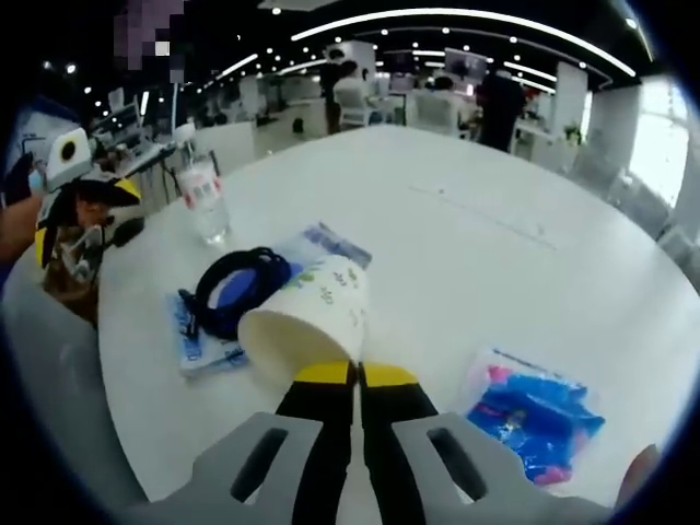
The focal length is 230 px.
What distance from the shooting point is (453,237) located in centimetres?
29.4

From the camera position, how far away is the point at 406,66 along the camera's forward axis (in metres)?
2.41

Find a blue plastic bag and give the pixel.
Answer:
[531,416]

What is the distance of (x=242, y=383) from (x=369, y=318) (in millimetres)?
128

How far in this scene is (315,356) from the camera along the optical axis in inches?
4.26

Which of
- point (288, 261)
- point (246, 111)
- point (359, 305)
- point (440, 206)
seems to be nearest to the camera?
point (359, 305)

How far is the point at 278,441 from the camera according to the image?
2.04 inches

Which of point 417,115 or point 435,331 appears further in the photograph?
point 417,115

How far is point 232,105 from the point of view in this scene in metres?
3.55

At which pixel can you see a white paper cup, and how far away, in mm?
[306, 321], 102 mm

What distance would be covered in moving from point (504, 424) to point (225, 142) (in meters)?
2.22

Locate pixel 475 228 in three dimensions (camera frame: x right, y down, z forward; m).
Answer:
(0.179, -0.045, 0.311)

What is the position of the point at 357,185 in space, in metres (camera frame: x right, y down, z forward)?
(0.004, -0.137, 0.424)

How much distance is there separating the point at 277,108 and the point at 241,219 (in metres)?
5.16

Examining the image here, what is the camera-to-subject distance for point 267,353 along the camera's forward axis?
11.6cm

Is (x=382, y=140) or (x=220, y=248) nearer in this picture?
(x=220, y=248)

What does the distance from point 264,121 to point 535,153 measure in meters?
4.99

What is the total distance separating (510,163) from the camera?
601 millimetres

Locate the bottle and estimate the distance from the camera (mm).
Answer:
(202, 199), 256 mm

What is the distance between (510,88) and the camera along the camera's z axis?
140.3 cm
